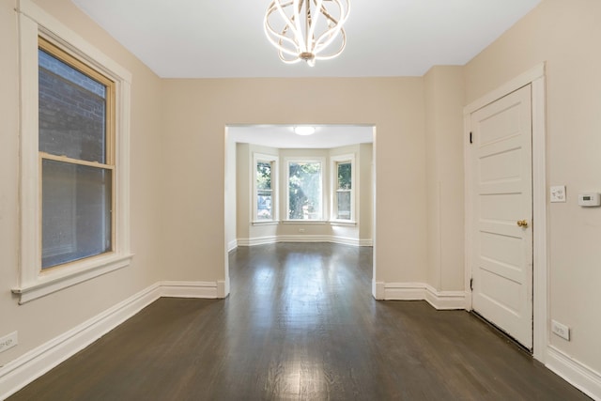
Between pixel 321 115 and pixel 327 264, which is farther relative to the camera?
pixel 327 264

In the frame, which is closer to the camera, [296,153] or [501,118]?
[501,118]

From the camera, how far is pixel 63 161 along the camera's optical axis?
2029 millimetres

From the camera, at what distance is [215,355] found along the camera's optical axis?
2033 millimetres

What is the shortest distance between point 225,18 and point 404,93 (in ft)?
6.78

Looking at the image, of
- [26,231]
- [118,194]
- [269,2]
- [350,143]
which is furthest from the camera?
[350,143]

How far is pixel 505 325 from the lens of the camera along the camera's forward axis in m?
2.36

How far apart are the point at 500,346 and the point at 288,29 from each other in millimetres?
3194

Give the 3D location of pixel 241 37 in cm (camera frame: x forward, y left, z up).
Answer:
(244, 52, 146)

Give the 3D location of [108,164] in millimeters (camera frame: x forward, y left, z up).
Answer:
(2492, 1753, 326)

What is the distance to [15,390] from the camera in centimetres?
164

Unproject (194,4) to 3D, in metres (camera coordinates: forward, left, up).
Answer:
(2.05, 0.79, 1.47)

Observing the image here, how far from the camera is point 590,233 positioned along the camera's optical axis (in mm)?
1659

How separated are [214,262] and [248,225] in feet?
11.9

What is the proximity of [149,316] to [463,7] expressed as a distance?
384 centimetres

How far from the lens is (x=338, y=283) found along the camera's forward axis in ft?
12.3

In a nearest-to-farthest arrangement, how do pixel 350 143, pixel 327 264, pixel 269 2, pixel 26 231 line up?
pixel 26 231, pixel 269 2, pixel 327 264, pixel 350 143

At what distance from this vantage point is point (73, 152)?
7.02ft

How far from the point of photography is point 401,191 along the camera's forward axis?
318 centimetres

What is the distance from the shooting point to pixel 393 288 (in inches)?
124

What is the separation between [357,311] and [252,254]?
3270 millimetres

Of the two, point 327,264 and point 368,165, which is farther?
point 368,165

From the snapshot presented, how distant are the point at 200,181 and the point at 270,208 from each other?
4128 millimetres
